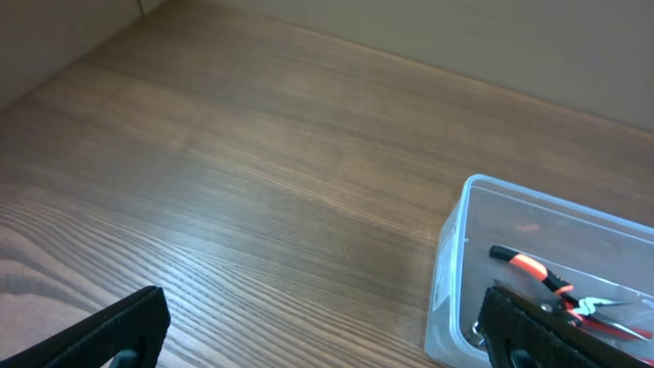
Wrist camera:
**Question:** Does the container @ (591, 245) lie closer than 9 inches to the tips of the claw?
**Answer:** no

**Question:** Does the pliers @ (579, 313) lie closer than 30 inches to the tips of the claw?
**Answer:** yes

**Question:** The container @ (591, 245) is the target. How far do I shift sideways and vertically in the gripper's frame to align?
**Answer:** 11.9 inches to the right and 6.1 inches down

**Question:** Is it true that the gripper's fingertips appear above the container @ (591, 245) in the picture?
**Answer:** no

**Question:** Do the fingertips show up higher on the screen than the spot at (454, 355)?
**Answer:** yes

